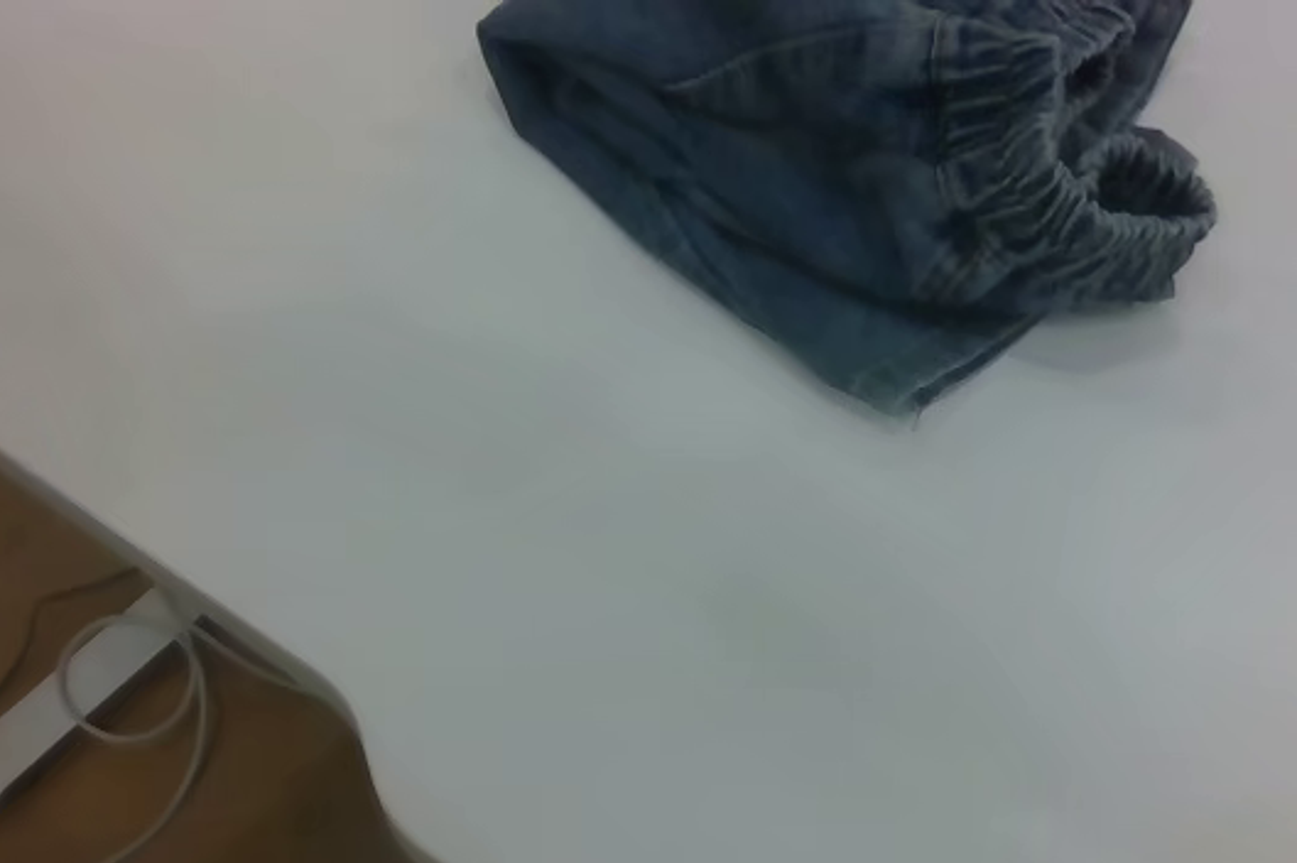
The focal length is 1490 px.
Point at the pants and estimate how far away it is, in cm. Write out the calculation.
Location: (832, 175)
Edge pixels: (599, 207), (1214, 207)
Size in pixels = 1214 - 599 = 615 px
Actual size ≈ 22.5 cm
Depth = focal length × actual size / size in pixels = 1490 × 22.5 / 615 = 54.5 cm
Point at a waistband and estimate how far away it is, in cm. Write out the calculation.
Location: (1075, 175)
Edge pixels: (939, 149), (1189, 162)
Size in pixels = √((1189 - 939)² + (162 - 149)²) = 250 px
Actual size ≈ 8.3 cm
Depth = focal length × actual size / size in pixels = 1490 × 8.3 / 250 = 49.5 cm
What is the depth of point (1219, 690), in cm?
47.0
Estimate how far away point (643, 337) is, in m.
0.549
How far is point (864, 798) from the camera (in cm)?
44.7
